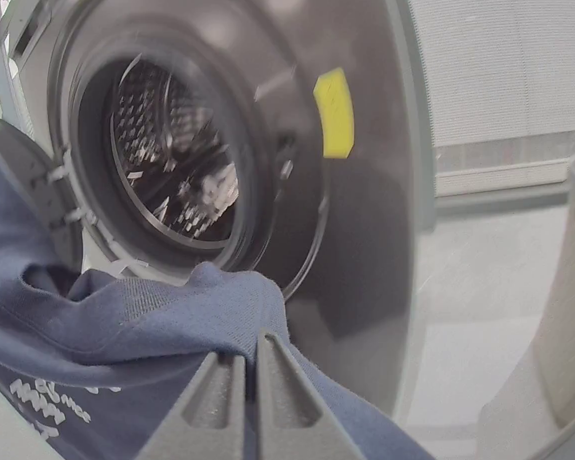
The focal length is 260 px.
Input: Please report the distance between the lens and the spot at pixel (192, 20).
(a) 1.8 centimetres
(b) 3.9 centimetres
(c) 8.1 centimetres
(d) 17.1 centimetres
Output: (d)
Input: If you measured from the camera, would the spot at pixel (293, 115) or the spot at pixel (34, 50) be closer?
(a) the spot at pixel (34, 50)
(b) the spot at pixel (293, 115)
Output: (b)
Input: Checking: how far is the spot at pixel (100, 115) from the spot at pixel (192, 20)?
(a) 24.6 centimetres
(b) 11.4 centimetres
(c) 53.2 centimetres
(d) 115.1 centimetres
Output: (a)
Input: Please give distance of the spot at pixel (34, 50) from the spot at pixel (293, 115).
(a) 24.0 centimetres
(b) 84.5 centimetres
(c) 158.5 centimetres
(d) 45.0 centimetres
Output: (d)
